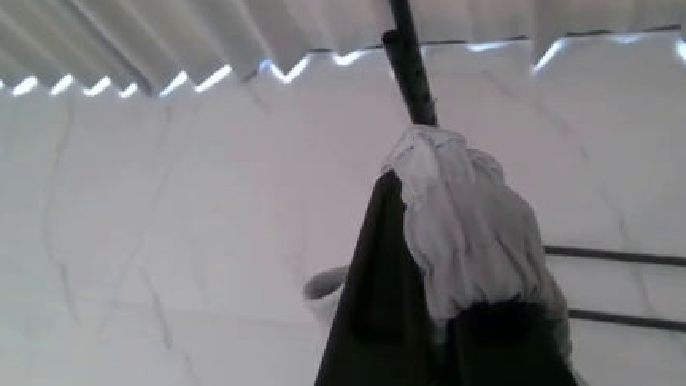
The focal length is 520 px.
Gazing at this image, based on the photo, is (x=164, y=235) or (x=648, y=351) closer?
(x=648, y=351)

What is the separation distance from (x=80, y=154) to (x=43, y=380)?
0.78m

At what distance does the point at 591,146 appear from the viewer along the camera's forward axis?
4.088 feet

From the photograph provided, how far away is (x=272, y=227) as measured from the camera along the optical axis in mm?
1431

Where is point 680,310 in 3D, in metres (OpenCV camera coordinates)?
(0.691, 0.241, 0.999)

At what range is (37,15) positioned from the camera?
5.611 feet

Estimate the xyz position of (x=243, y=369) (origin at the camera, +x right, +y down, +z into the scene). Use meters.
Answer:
(-0.234, 0.423, 1.238)

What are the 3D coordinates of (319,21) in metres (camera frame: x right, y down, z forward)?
(-0.066, -0.522, 1.570)

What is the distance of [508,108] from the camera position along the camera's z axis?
137.8cm

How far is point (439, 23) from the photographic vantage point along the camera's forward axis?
4.920 ft

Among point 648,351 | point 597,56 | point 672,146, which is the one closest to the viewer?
point 648,351

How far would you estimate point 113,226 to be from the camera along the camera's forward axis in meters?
1.62

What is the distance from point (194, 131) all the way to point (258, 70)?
29.5cm

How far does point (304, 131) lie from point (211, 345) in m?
0.67

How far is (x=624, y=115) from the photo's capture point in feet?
4.12

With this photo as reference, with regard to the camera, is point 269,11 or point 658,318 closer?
point 658,318

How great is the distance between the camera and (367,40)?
1604mm

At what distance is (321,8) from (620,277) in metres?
1.08

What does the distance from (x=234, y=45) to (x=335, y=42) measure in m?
0.33

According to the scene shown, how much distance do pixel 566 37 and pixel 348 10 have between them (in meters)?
0.63

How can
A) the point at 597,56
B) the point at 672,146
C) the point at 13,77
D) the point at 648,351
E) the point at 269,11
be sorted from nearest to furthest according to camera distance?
1. the point at 648,351
2. the point at 672,146
3. the point at 597,56
4. the point at 269,11
5. the point at 13,77

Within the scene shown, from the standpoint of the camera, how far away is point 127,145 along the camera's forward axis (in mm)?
1788

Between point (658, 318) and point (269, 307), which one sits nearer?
point (658, 318)
